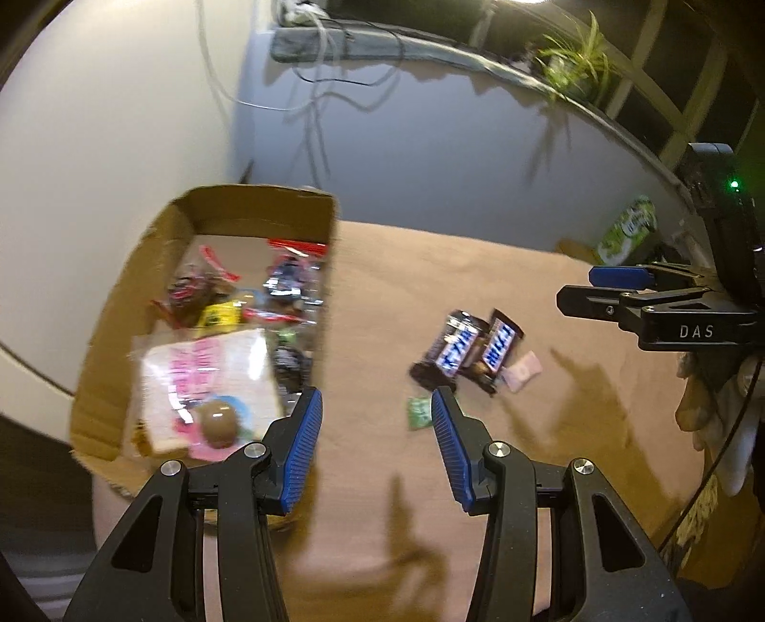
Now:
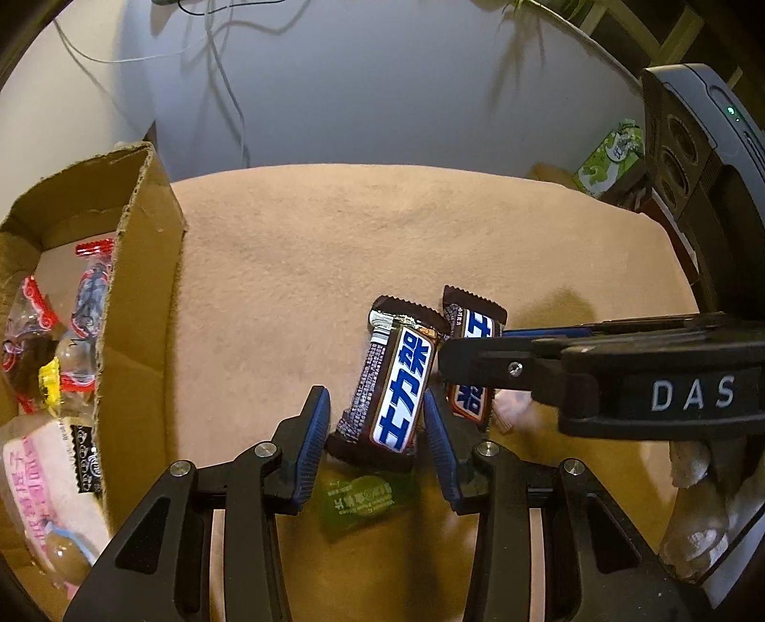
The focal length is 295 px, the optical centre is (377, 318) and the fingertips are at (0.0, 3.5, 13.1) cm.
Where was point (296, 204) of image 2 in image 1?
[401, 251]
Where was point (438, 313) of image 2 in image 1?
[486, 322]
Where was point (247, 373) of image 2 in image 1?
[374, 334]
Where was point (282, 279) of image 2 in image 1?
[396, 290]
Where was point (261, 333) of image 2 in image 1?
[384, 315]
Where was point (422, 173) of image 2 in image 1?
[473, 244]
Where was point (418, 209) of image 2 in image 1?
[471, 265]
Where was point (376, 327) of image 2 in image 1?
[449, 320]
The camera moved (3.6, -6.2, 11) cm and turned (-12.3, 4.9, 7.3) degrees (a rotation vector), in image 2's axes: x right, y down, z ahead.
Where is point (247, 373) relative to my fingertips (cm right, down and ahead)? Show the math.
Same point in image 1: (374, 334)
Lens distortion: small
With the camera's turn undone = (374, 334) rotated by (12.3, -4.9, -7.3) degrees = (346, 272)
Disparity in y = 272 − 373 = -101 px
Pixels from centre = 272 − 318 = -46 px
Depth = (focal length × move down − pixels from centre × move ahead) ÷ disparity = (295 × (-6.2) − (-46) × 11) ÷ (-101) = (-1829 − (-506)) ÷ (-101) = -1323 ÷ (-101) = 13.1 cm
Right of the camera ≈ -6.3 cm
Down from the camera ≈ 2.7 cm
From the fingertips = (right, down, depth) − fingertips = (-6.3, 2.7, 13.1) − (0.0, 3.5, 13.1) = (-6.3, -0.8, 0.0) cm
Between the fingers? no
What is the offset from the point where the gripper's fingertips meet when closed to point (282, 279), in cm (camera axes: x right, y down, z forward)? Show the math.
Same point in image 1: (396, 290)
Lens distortion: small
With the camera's turn undone = (396, 290) rotated by (12.3, -4.9, -7.3) degrees = (363, 223)
Disparity in x = 363 − 282 = 81 px
Pixels from centre = 363 − 377 = -14 px
Depth = (focal length × move right − pixels from centre × move ahead) ÷ disparity = (295 × 3.6 − (-14) × 11) ÷ 81 = (1062 − (-154)) ÷ 81 = 1216 ÷ 81 = 15.0 cm
Right of the camera ≈ -5.0 cm
Down from the camera ≈ -2.0 cm
From the fingertips = (right, down, depth) − fingertips = (-5.0, -2.0, 15.0) − (0.0, 3.5, 13.1) = (-5.0, -5.5, 1.9) cm
Between the fingers? no
